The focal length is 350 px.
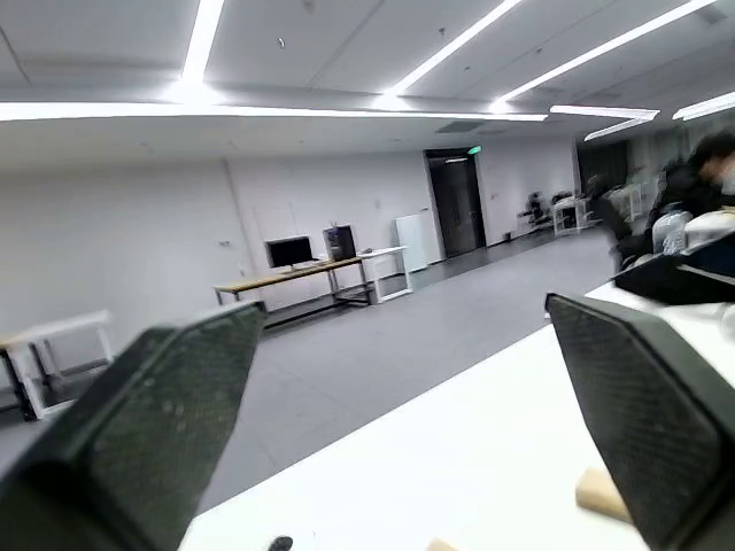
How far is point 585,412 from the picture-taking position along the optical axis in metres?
0.082

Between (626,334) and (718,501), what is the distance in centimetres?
2.8

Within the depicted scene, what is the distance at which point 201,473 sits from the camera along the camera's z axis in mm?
66

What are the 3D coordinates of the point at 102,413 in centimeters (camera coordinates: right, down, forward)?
(-4.0, 1.7, 5.0)

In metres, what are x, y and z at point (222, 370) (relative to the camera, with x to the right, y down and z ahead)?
(-0.033, 0.016, 0.074)

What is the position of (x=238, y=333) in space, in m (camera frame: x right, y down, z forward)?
(-0.033, 0.009, 0.080)

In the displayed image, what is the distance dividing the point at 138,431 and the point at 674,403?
83 millimetres

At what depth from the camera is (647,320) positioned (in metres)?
0.066

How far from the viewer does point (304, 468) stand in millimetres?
484

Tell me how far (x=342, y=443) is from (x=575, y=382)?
491mm

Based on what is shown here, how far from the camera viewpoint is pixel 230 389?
0.076 metres

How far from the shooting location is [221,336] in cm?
7.3

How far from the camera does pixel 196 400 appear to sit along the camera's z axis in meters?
0.065

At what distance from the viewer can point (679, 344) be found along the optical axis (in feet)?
0.198

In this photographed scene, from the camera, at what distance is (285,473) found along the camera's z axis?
1.575 ft
